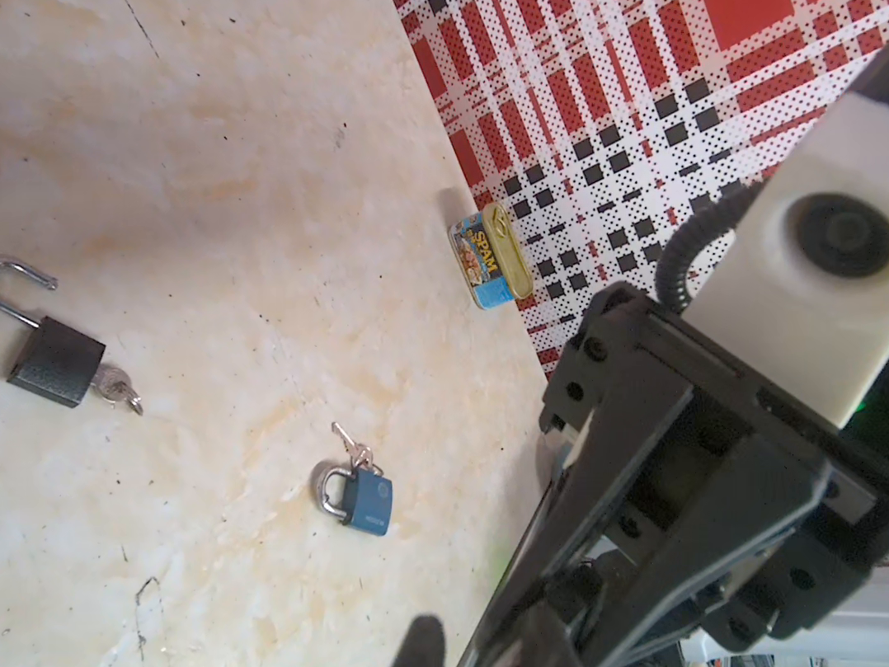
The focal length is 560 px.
In standard pixel coordinates, does the small blue padlock @ (364, 507) have a smaller x-coordinate than the dark padlock @ (61, 356)?
1) no
2) yes

1

Which wording, farther from or closer to, turns 'the small blue padlock @ (364, 507) is ___ the lens than the dark padlock @ (61, 356)' into an incorrect statement?
1) closer to
2) farther from

1

Sweeping your eyes across from the right edge, would the dark padlock @ (61, 356) be seen after or before the midpoint?
1) before
2) after

2

